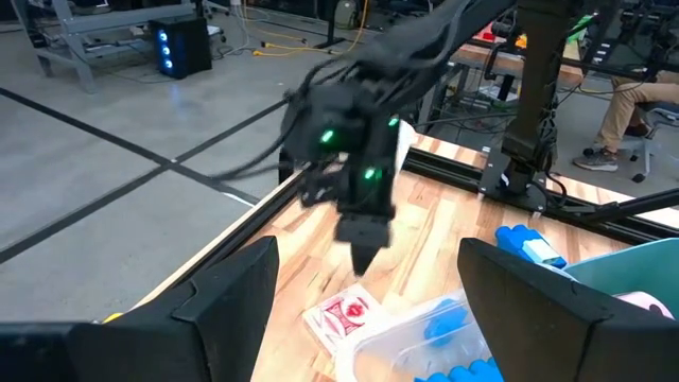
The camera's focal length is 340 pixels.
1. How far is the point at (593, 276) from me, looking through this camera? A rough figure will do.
About 0.42 m from the camera.
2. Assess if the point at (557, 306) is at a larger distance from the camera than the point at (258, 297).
no
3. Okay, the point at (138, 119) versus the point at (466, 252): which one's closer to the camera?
It's the point at (466, 252).
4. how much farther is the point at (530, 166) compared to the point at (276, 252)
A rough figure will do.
Looks like 0.52 m.
